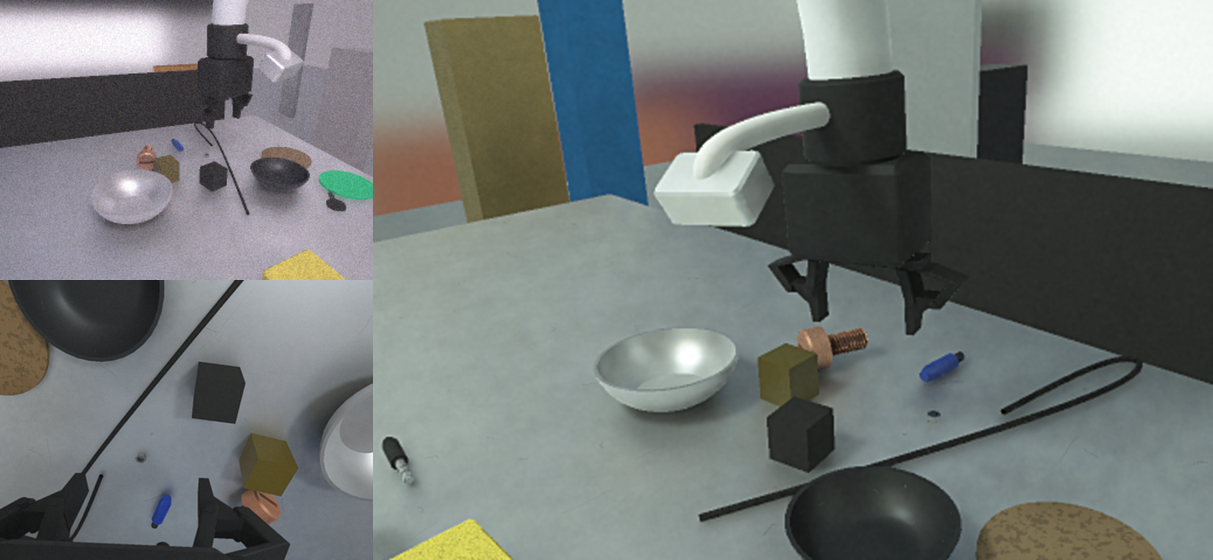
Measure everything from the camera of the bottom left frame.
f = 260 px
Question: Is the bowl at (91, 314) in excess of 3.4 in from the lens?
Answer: yes

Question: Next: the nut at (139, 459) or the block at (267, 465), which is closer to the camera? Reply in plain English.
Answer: The block is closest.

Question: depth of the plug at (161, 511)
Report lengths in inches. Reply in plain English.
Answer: 11.2 in from the camera.

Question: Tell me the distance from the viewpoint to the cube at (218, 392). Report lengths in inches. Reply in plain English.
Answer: Roughly 7.3 in.

